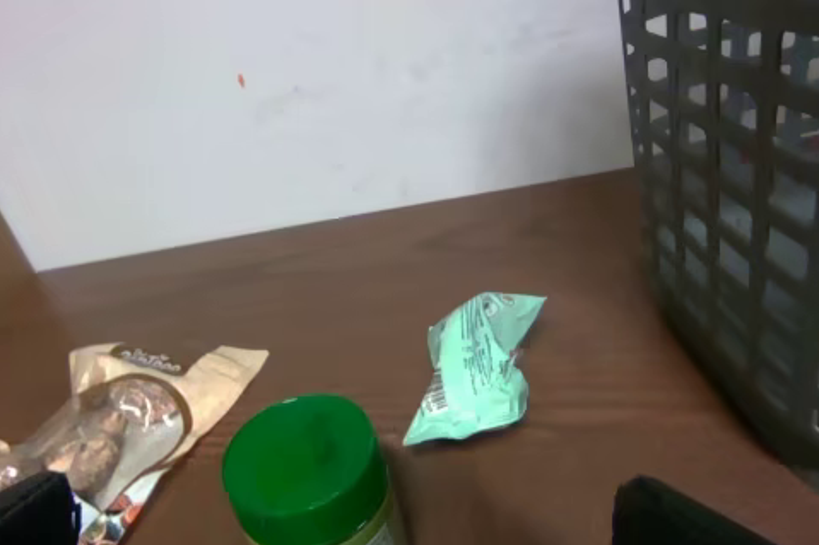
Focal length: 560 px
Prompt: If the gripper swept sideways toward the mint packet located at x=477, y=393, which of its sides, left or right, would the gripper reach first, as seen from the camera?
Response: left

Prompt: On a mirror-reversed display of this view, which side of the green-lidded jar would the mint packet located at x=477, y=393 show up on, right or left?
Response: left

